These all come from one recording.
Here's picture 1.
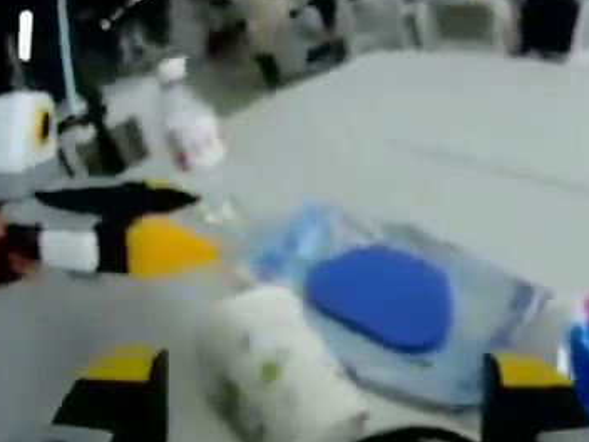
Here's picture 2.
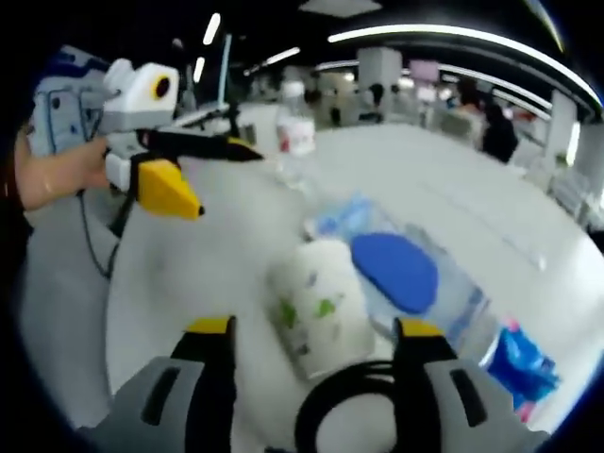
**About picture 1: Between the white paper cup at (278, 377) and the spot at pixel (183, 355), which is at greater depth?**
The spot at pixel (183, 355).

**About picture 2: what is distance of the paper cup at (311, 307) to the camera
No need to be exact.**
~0.11 metres.

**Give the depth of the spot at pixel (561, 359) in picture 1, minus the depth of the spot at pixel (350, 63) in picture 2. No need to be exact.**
-3.36 metres.

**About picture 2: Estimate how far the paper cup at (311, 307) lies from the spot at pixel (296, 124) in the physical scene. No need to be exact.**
~0.25 metres.

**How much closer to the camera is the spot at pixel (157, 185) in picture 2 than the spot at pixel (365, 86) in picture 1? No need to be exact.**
0.61 metres.

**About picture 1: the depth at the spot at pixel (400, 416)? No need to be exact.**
~0.17 metres.

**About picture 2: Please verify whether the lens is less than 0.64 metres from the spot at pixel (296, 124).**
Yes.

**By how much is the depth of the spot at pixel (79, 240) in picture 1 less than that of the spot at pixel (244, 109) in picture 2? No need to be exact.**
1.36 metres.

